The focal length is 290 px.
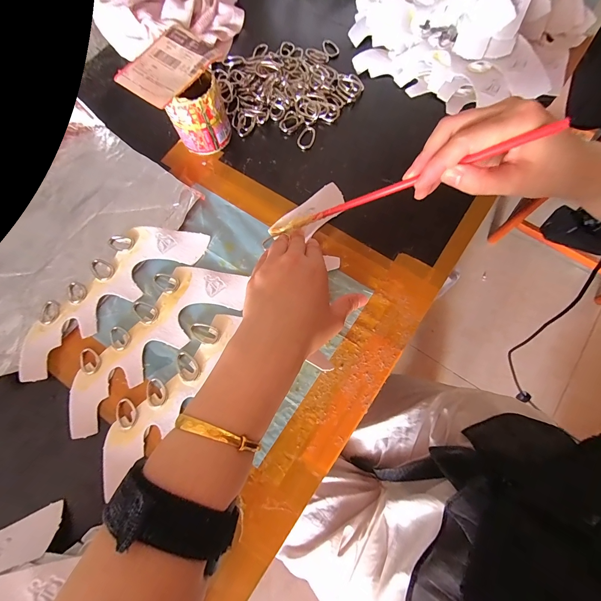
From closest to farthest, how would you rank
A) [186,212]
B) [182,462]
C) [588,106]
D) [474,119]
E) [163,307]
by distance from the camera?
[182,462] → [474,119] → [163,307] → [186,212] → [588,106]

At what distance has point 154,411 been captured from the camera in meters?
0.28

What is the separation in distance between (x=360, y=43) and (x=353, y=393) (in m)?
0.48

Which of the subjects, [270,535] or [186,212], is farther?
[186,212]

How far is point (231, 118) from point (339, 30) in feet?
0.73

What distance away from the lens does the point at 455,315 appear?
1070 mm

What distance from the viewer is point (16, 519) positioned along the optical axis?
10.04 inches

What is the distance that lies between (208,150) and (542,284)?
3.818ft

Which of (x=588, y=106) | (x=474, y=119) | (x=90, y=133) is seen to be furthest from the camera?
(x=588, y=106)

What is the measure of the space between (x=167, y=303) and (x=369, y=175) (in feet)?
0.91

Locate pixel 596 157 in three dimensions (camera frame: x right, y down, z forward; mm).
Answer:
(225, -109, 222)

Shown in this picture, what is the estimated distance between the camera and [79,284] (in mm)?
325

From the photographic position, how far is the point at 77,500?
26.1 cm

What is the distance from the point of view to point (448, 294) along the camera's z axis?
109.9cm

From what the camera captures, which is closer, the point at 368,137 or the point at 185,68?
the point at 185,68

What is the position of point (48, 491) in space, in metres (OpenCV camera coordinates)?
(-0.227, 0.172, 0.263)

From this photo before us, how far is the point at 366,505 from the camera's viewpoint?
0.39 m

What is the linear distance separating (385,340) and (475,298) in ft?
3.19

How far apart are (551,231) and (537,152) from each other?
5.57 inches

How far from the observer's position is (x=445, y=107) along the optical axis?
1.261ft

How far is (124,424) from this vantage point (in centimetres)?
27.6

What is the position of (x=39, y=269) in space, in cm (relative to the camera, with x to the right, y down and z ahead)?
(-30.0, -3.6, 33.6)

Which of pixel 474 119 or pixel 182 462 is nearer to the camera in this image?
pixel 182 462
